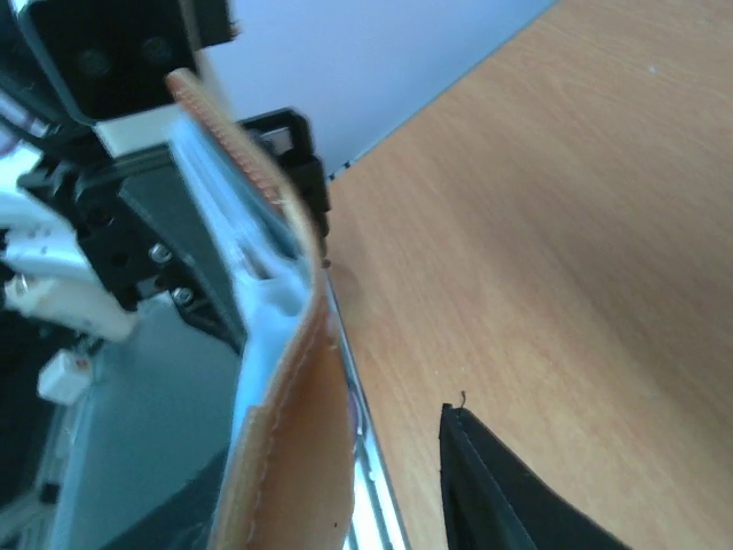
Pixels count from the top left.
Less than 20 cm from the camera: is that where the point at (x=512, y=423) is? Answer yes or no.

No

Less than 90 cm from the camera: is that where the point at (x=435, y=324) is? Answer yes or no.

Yes

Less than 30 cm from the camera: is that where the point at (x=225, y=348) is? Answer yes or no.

No

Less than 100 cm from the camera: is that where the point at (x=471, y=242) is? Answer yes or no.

Yes

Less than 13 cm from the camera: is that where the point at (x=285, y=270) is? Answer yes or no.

Yes

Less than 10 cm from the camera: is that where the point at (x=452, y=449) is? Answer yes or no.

Yes

